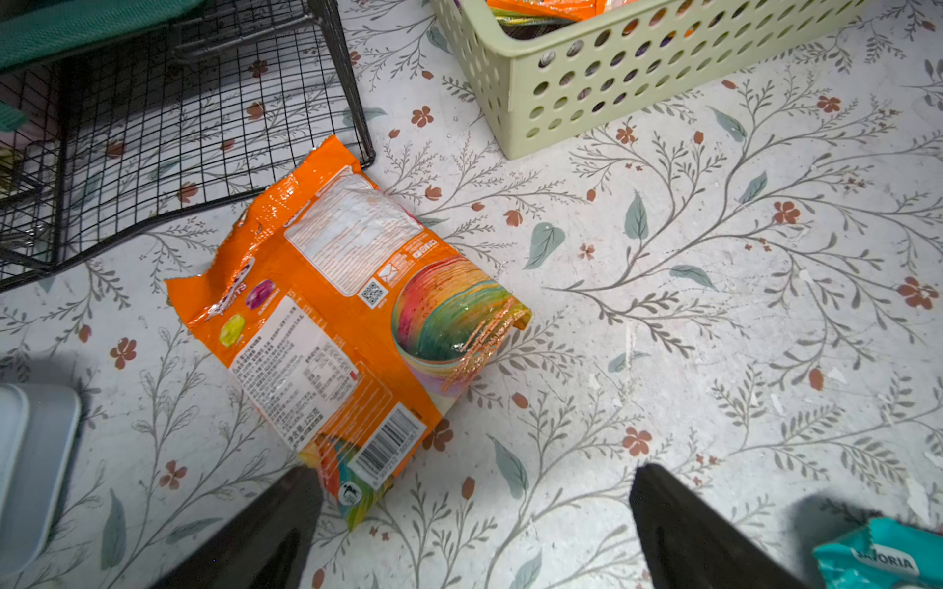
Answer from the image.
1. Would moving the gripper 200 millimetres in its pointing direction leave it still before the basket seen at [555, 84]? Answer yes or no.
No
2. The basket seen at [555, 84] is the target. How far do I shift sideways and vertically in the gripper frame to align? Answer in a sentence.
Aligning the claw with the basket seen at [555, 84] in the end effector's frame takes 4.4 centimetres to the right and 10.1 centimetres up.
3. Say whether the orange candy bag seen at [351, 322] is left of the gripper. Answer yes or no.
Yes
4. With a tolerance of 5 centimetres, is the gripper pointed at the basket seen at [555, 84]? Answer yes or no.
No
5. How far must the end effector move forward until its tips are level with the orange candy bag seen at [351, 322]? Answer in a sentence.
Along where the gripper points, the separation between its tips and the orange candy bag seen at [351, 322] is 8.1 centimetres.
